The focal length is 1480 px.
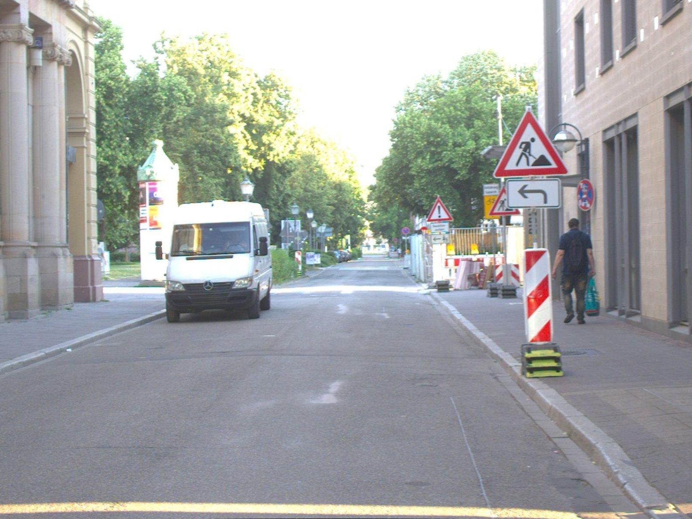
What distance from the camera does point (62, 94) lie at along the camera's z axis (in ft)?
108

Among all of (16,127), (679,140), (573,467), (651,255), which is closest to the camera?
(573,467)

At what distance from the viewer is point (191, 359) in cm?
1997

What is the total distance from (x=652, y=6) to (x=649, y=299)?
4.96 meters

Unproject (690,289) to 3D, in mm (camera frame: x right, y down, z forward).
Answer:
(4864, 418, 21032)

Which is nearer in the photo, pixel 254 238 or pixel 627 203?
pixel 627 203

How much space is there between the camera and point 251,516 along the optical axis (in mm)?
8476

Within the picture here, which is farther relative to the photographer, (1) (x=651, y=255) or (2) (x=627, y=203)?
(2) (x=627, y=203)

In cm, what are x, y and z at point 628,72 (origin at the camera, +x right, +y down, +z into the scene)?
(487, -321, 2560)

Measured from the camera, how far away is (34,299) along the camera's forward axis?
29832 millimetres

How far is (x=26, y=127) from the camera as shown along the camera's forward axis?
29923mm

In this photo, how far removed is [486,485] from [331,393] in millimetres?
5388

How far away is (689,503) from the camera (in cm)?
883

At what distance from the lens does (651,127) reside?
76.2 ft

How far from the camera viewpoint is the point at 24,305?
29821 millimetres

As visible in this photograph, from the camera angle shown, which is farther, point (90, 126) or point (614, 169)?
point (90, 126)

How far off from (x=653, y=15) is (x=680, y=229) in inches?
152

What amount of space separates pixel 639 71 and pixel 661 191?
2784mm

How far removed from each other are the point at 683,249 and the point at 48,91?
16714 millimetres

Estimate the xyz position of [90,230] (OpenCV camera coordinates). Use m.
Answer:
(-6.45, -0.73, 37.32)

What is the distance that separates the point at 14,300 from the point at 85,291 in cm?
653

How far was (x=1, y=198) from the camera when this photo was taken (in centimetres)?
2727

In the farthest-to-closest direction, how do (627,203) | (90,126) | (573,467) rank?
1. (90,126)
2. (627,203)
3. (573,467)
